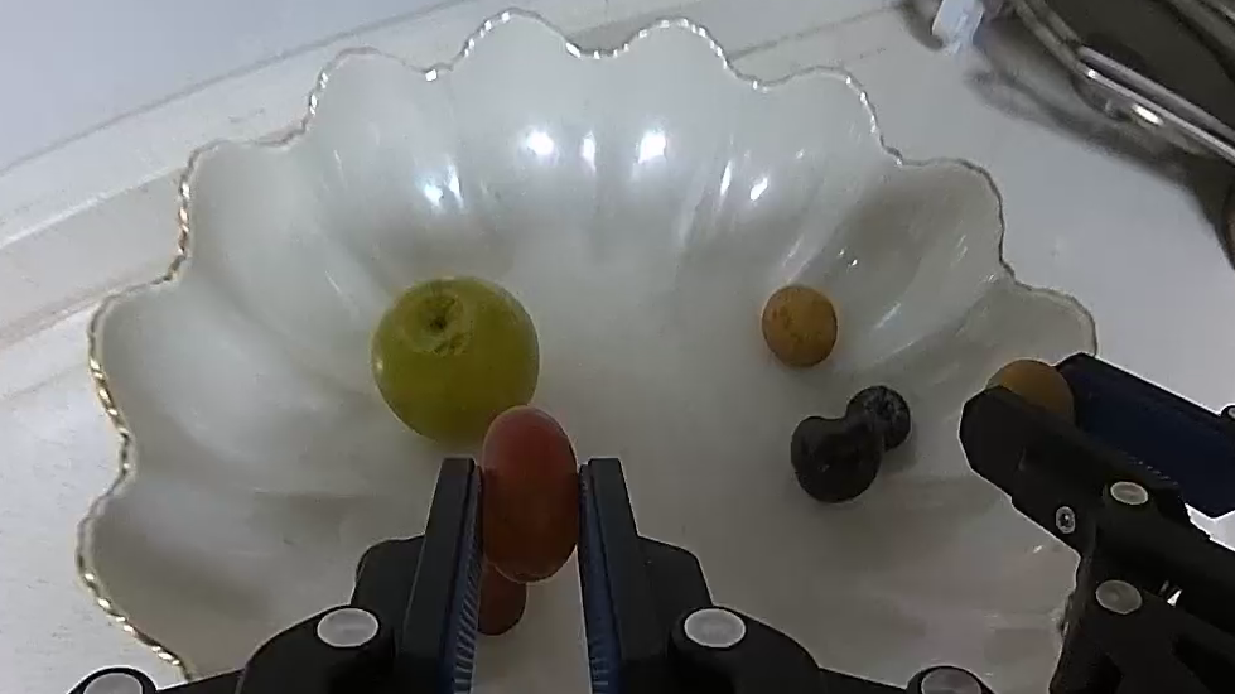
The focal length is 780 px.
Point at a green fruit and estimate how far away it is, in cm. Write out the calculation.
Location: (457, 345)
Edge pixels: (389, 405), (520, 304)
Size in pixels = √((520 − 389)² + (405 − 304)²) = 165 px
Real size ≈ 4.6 cm
Distance from the camera = focal length × real size / size in pixels = 780 × 4.6 / 165 = 21.7 cm
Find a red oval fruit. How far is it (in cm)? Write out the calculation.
Location: (526, 453)
Edge pixels: (527, 406), (531, 580)
Size in pixels = √((531 − 527)² + (580 − 406)²) = 174 px
Real size ≈ 2.9 cm
Distance from the camera = focal length × real size / size in pixels = 780 × 2.9 / 174 = 13.0 cm
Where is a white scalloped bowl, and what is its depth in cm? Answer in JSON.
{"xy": [638, 192], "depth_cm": 28.5}
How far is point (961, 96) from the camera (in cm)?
38.6
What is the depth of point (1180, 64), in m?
0.362
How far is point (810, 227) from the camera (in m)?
0.269
